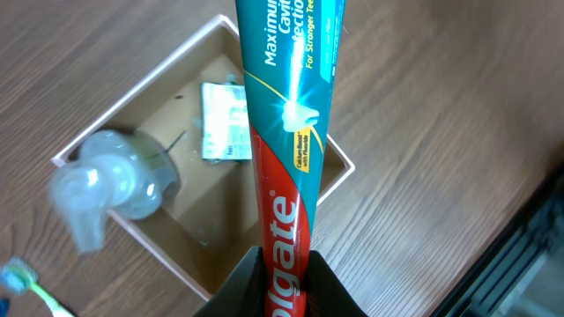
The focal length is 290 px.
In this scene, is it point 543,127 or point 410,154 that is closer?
point 410,154

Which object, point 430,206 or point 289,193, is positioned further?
point 430,206

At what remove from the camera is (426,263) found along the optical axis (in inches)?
16.35

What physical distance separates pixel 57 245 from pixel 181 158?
0.17m

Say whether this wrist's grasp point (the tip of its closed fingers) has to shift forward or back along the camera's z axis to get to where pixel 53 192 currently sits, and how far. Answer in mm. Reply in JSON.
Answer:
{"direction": "forward", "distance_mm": 82}

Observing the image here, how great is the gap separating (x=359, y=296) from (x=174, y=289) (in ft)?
0.81

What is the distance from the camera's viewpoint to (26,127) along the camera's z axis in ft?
1.04

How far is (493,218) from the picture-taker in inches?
17.07

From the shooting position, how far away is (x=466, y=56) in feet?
1.35

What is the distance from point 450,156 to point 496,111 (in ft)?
0.34

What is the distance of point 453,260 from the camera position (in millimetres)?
424

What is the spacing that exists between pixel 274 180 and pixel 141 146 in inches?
9.48

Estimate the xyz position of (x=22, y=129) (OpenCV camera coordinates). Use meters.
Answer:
(-0.291, -0.033, 0.317)

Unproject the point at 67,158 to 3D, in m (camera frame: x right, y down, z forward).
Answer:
(-0.179, -0.001, 0.236)

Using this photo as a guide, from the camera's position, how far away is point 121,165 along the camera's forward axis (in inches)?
8.66

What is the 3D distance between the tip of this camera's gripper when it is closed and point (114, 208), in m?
0.19

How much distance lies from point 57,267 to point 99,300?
6.1cm

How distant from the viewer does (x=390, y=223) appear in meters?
0.40

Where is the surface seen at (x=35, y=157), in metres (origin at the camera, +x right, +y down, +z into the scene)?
(-0.280, -0.003, 0.320)

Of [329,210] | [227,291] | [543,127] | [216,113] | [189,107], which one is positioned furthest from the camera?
[543,127]

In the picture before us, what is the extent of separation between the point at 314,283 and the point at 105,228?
0.35 m

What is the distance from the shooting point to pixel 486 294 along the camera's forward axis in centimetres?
41.6

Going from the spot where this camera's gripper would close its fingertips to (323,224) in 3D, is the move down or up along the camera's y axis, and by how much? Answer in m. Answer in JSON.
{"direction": "down", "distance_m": 0.054}

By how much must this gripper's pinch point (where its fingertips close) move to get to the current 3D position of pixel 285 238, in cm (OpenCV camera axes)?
(0.2, -1.3, -1.9)

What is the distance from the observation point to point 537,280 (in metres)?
0.43

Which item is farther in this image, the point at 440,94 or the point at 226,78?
the point at 440,94

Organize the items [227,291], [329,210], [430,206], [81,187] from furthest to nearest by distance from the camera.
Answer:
[430,206] > [329,210] > [81,187] > [227,291]
